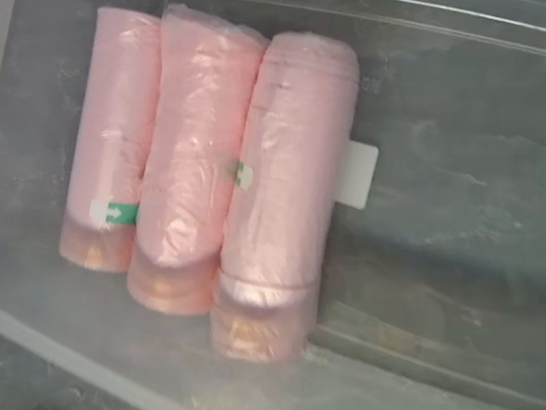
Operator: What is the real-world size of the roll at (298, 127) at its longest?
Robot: 5.3 inches
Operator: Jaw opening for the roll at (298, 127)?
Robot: 1.7 inches
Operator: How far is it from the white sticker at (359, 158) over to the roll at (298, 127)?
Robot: 2.2 inches
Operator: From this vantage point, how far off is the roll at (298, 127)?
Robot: 8.6 inches
